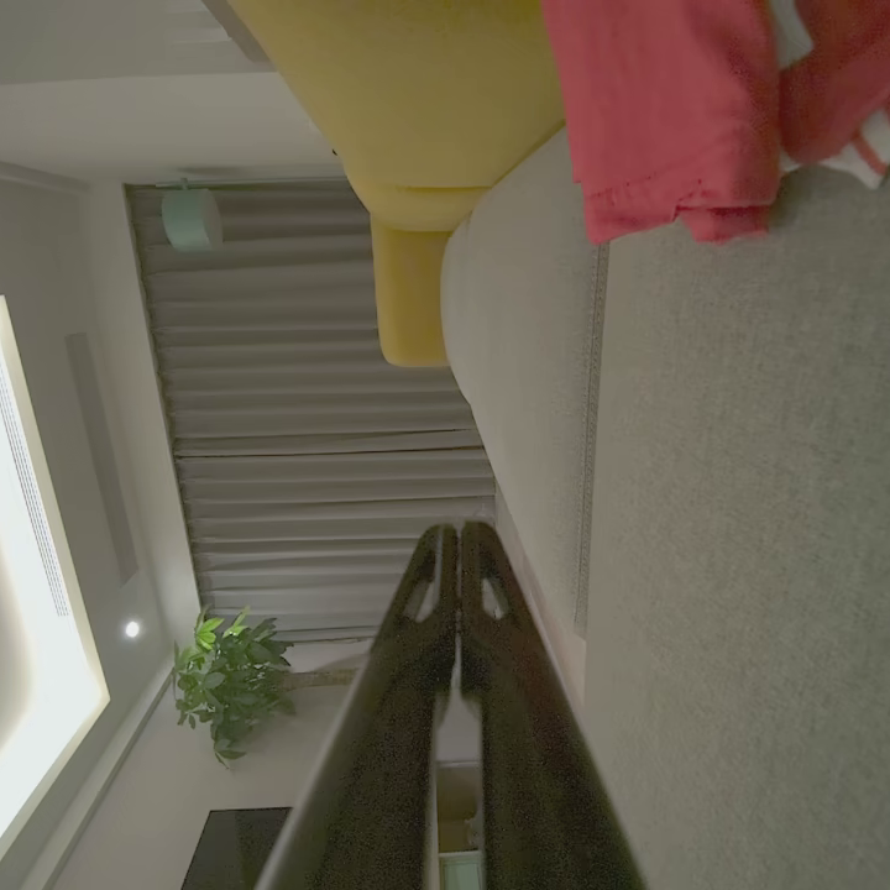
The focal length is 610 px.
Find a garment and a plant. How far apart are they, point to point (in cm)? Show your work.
Garment: at (724, 90), depth: about 13.4 cm
Plant: at (230, 669), depth: about 335.4 cm
Offset in the image plane: about 167.0 cm
Depth offset = 335.4 - 13.4 = 322.0 cm
Straight-line distance = sqrt(offset in the image plane^2 + depth offset^2) = sqrt(167.0^2 + 322.0^2) = 362.7 cm
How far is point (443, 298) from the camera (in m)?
2.606
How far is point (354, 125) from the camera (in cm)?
83.1
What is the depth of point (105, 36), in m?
1.484
